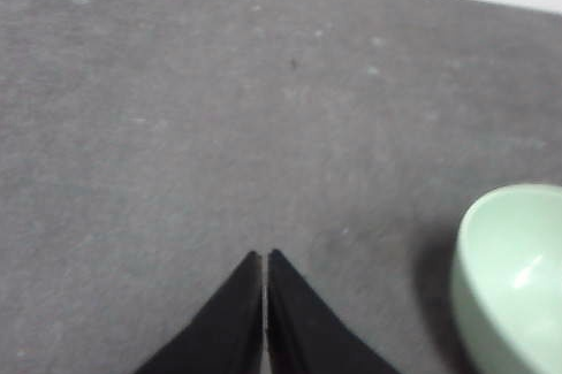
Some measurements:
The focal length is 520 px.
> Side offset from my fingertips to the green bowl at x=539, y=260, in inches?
right: 5.9 in
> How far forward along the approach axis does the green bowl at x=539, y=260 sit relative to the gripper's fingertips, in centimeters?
14.2 cm
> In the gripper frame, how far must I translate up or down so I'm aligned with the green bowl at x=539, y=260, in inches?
down: 3.6 in
